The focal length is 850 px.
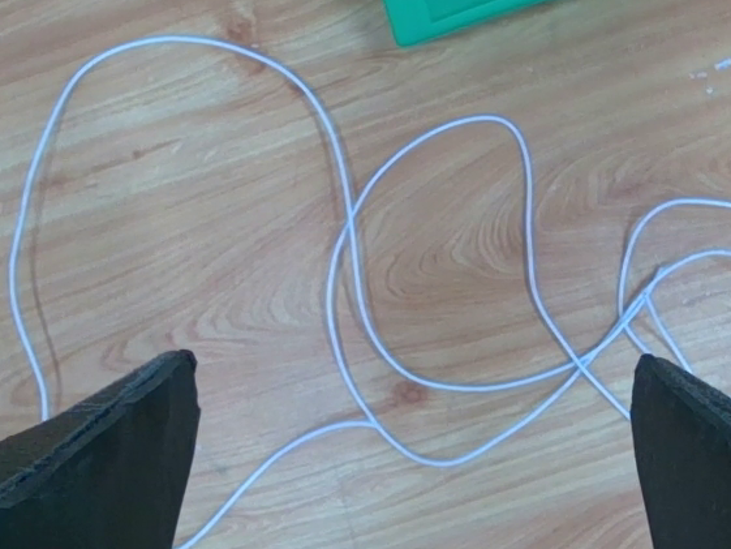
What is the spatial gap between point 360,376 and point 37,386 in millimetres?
142

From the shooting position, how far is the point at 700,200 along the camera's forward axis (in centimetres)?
35.1

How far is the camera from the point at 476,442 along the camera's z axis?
365 mm

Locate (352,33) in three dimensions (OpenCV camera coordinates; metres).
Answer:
(-0.005, -0.106, 0.371)

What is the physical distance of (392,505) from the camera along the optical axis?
1.205ft

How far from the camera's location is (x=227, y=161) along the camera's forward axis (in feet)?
1.230

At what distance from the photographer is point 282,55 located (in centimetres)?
37.4

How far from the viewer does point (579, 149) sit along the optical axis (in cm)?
36.3

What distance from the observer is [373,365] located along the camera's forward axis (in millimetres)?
369

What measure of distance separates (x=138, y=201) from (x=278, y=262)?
0.067 metres

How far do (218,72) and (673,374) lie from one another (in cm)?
29.2

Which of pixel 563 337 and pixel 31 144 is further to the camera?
pixel 31 144

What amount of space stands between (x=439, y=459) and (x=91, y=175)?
197 mm

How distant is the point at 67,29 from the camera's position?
38.1cm

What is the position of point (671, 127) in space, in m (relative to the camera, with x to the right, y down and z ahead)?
(0.134, -0.064, 0.360)
